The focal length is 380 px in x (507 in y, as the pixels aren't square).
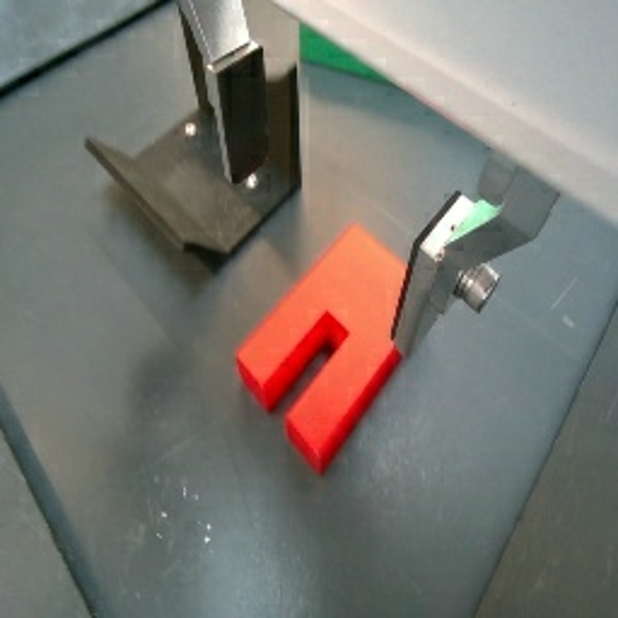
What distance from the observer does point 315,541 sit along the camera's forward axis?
0.604 feet

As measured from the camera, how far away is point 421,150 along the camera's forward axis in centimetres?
30.9

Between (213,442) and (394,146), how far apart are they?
22.8 cm

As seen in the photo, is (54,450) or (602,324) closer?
(54,450)

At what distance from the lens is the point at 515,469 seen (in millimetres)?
195

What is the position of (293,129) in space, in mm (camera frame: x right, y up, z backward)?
(-6, 94, -262)

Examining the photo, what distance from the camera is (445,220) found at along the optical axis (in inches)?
4.26

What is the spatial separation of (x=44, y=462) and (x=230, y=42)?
192mm

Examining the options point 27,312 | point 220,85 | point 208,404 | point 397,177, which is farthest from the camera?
point 397,177

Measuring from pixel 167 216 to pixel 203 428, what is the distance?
0.343ft

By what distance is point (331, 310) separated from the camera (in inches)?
8.45

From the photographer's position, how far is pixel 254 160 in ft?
0.536

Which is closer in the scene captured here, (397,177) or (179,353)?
(179,353)

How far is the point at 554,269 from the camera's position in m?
0.251

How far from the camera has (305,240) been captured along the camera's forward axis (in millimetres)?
271

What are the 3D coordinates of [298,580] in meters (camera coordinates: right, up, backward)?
(-0.002, -0.097, -0.177)

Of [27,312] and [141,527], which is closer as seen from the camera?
[141,527]

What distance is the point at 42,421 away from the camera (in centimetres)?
21.7

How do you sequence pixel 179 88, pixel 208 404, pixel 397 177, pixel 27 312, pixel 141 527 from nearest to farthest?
1. pixel 141 527
2. pixel 208 404
3. pixel 27 312
4. pixel 397 177
5. pixel 179 88

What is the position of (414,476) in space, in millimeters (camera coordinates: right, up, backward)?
(59, -66, -196)

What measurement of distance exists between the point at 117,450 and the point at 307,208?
175 millimetres

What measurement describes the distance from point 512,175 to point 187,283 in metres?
0.213

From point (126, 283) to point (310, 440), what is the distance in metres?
0.159
